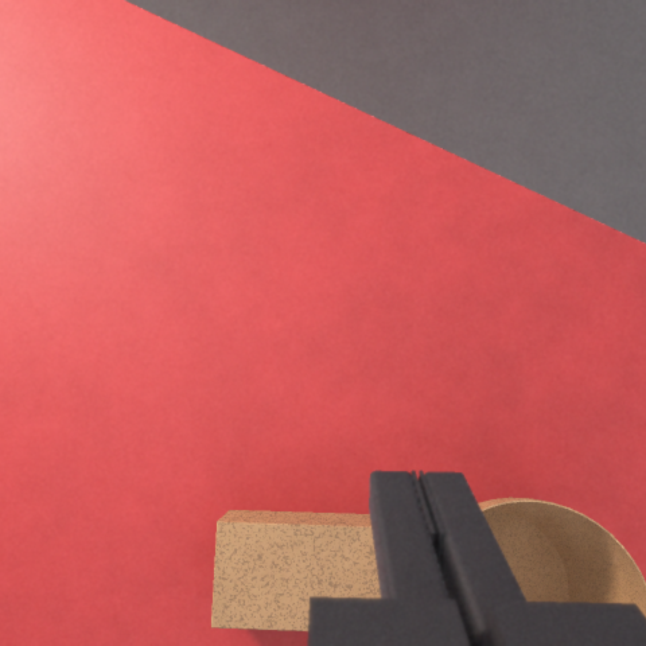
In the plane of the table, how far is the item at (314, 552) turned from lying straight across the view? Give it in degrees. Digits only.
2
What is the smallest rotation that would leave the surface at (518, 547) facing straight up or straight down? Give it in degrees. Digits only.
0
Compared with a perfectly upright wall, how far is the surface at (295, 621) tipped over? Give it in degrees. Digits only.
90
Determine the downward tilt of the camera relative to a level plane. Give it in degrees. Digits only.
80
